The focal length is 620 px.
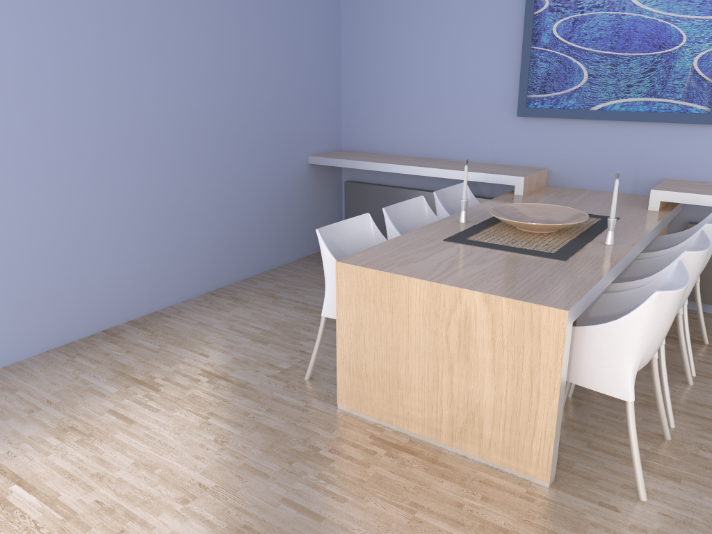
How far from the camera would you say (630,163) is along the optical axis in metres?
4.05

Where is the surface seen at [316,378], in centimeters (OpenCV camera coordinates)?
(-20, 57, 316)

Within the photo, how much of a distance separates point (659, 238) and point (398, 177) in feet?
7.17

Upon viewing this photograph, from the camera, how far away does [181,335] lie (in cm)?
368

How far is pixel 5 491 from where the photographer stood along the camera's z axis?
231 centimetres

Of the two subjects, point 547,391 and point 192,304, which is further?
point 192,304

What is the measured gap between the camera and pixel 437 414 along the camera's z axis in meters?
2.55

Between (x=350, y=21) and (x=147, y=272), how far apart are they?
264 centimetres

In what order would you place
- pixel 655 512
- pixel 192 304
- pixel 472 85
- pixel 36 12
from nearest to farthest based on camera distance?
pixel 655 512 → pixel 36 12 → pixel 192 304 → pixel 472 85

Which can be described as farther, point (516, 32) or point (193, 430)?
point (516, 32)

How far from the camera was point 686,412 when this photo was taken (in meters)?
2.84

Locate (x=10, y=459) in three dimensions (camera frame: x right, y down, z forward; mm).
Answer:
(-1406, 781, 2505)

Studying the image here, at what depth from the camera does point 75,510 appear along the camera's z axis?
2.21 m

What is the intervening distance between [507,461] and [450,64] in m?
3.17

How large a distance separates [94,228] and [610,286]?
280cm

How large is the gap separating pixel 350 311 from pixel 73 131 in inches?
75.3

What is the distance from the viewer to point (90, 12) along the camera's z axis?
3333 mm

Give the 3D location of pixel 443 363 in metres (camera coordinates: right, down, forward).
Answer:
(0.35, 0.39, 2.47)

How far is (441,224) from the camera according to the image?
3.30 meters

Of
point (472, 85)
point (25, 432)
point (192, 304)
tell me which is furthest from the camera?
point (472, 85)

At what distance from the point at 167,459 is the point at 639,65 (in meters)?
3.49

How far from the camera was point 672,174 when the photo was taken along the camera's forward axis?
3.93 metres

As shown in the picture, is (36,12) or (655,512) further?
(36,12)
